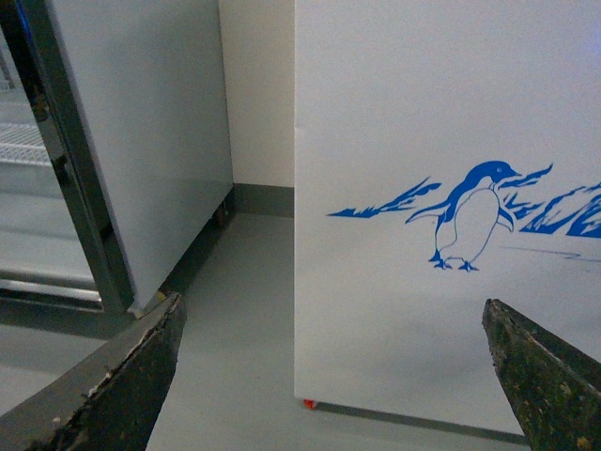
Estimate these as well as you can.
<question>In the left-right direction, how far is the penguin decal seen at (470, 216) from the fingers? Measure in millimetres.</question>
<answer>right 151 millimetres</answer>
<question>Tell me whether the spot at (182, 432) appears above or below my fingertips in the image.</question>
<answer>below</answer>
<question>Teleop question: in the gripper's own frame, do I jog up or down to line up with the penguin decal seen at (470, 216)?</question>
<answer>down</answer>
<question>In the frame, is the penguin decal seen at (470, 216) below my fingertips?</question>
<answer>no</answer>
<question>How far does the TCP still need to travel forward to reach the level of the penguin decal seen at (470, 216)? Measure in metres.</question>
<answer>0.232 metres</answer>
